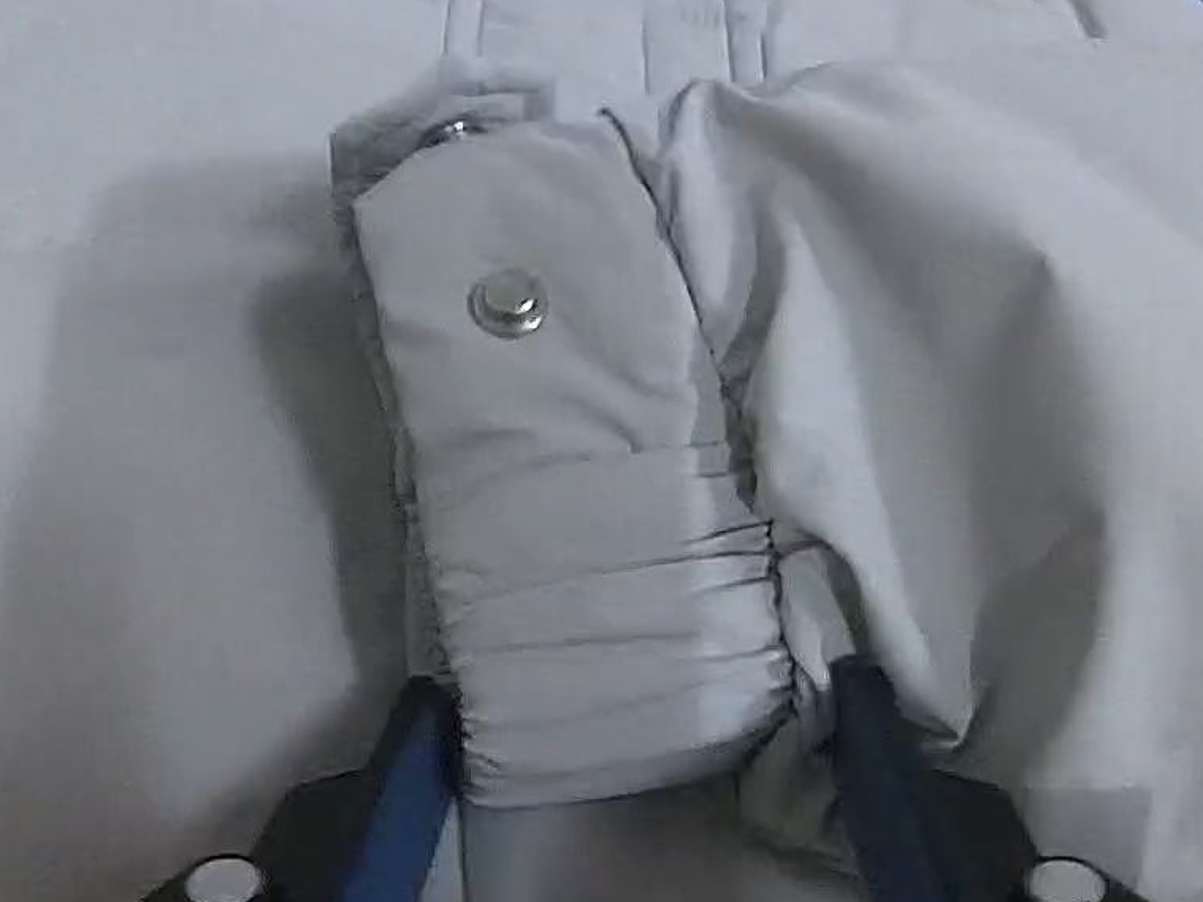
Q: Give me the range from the camera to the elastic cuff at x=547, y=401.
A: It's about 110 mm away.
Q: Would you say the elastic cuff at x=547, y=401 is wider than 55 mm? (Y/N)
A: N
Q: What is the real-world size of the elastic cuff at x=547, y=401 at its longest?
A: around 81 mm
